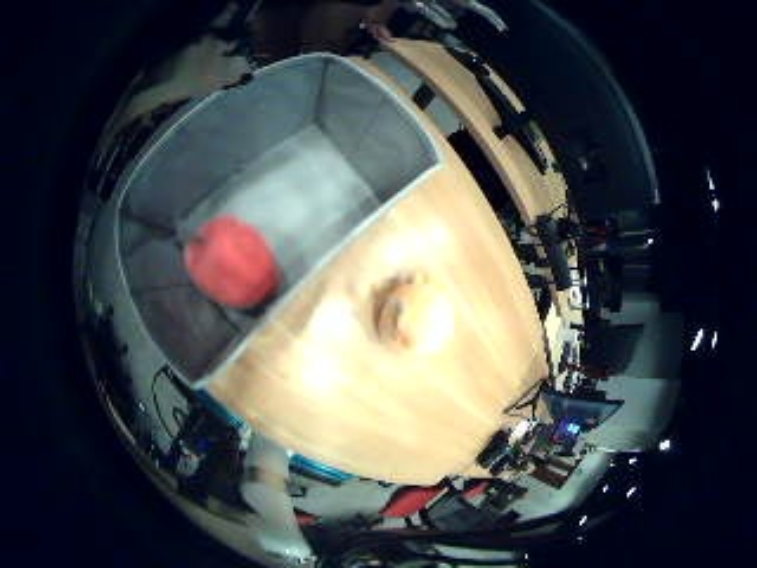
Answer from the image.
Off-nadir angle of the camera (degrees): 19
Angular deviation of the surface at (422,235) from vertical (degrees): 90
